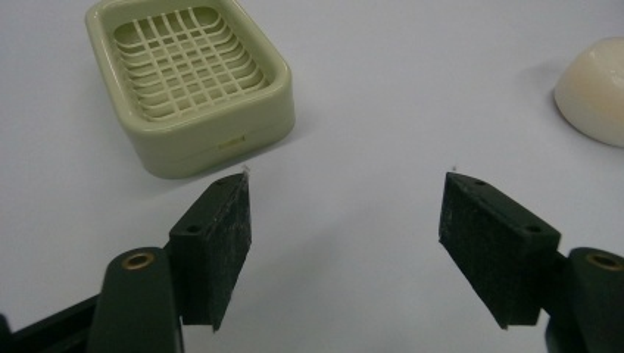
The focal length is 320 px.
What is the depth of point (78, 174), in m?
0.159
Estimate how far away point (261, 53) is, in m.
0.174
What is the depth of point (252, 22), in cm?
18.6
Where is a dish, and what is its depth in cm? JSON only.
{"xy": [192, 81], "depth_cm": 17.8}
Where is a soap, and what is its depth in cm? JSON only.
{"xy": [596, 91], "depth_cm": 17.6}
